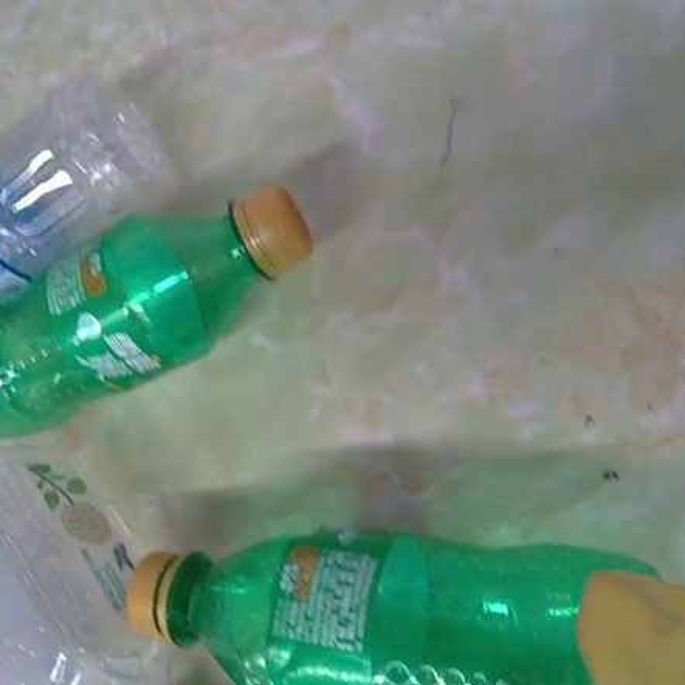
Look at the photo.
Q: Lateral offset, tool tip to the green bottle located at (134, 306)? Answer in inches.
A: 1.9 in to the left
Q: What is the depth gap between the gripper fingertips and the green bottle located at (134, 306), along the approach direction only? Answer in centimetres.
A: 13.1 cm
